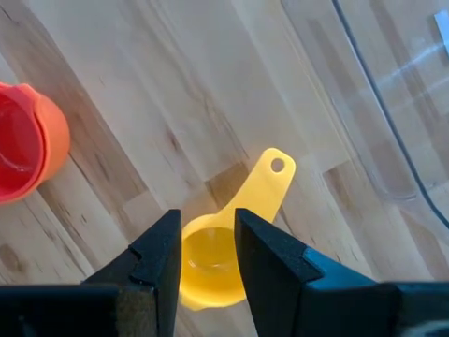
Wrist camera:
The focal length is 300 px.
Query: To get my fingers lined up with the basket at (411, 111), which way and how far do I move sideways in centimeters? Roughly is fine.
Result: Right: 17cm.
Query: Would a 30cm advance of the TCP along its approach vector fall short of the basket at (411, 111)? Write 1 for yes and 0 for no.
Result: 0
